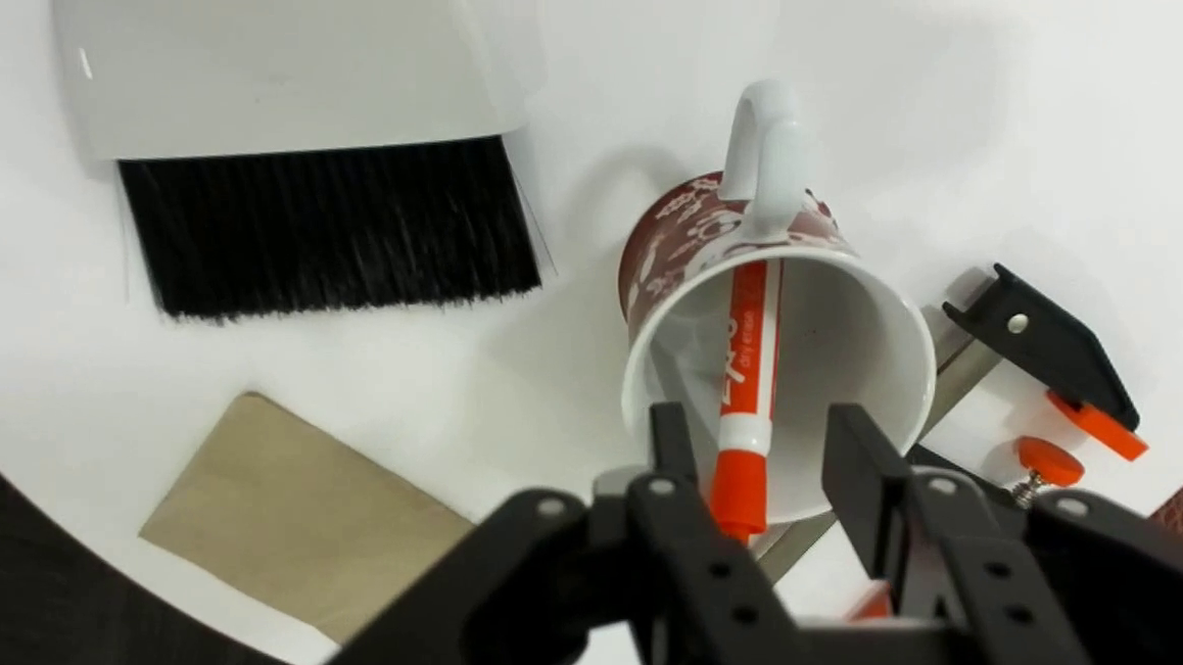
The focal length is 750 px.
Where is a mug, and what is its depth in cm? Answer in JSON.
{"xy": [741, 216], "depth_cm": 21.6}
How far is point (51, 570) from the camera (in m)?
1.318
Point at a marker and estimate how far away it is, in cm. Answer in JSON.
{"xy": [755, 292], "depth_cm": 22.2}
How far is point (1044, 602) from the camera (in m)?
0.091
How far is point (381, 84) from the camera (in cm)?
24.3
